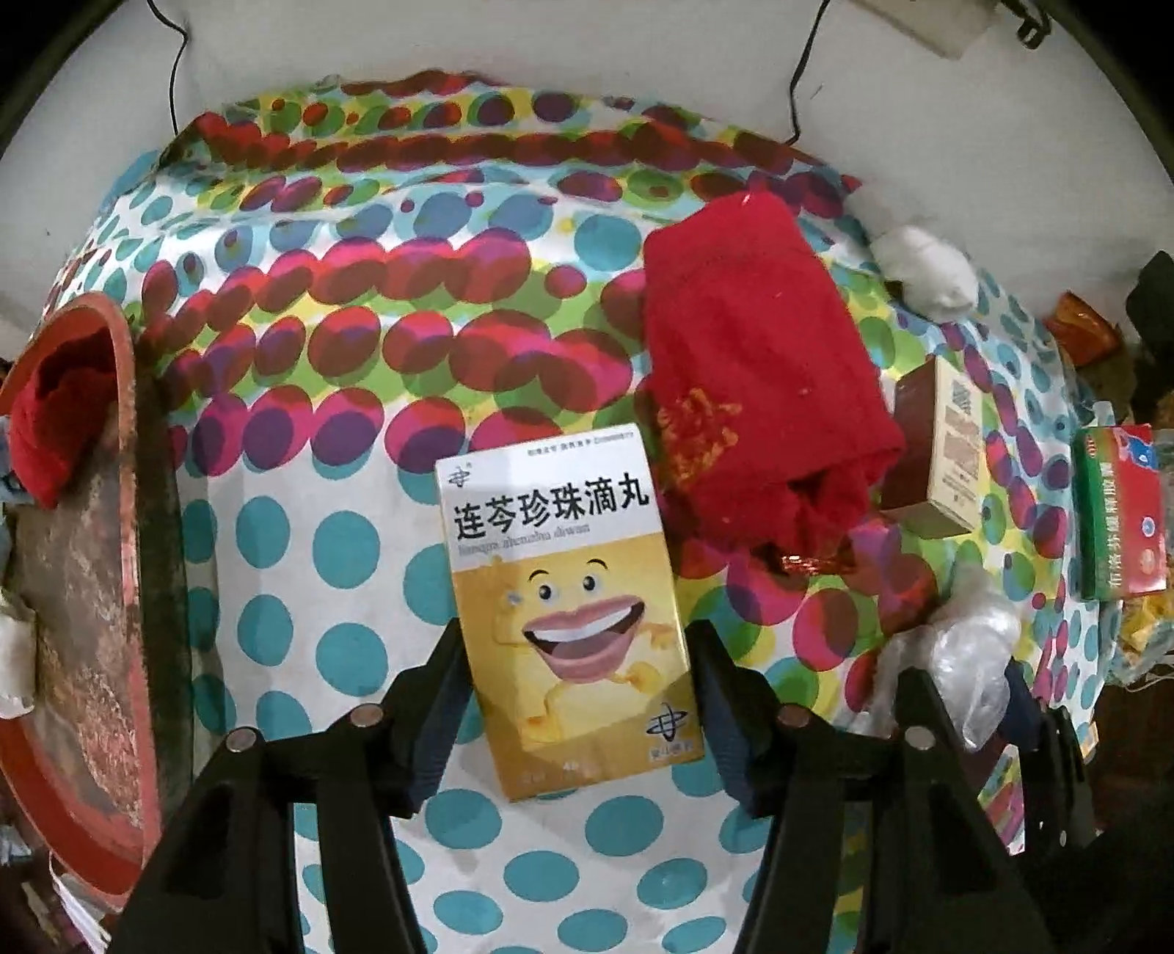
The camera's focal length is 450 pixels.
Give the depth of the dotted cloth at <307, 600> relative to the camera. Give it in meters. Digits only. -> 0.124
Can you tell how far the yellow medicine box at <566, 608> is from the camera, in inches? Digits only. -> 4.0
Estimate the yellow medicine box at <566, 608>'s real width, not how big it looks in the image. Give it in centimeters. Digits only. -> 5.0
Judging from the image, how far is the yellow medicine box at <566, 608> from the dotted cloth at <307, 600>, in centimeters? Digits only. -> 8.8
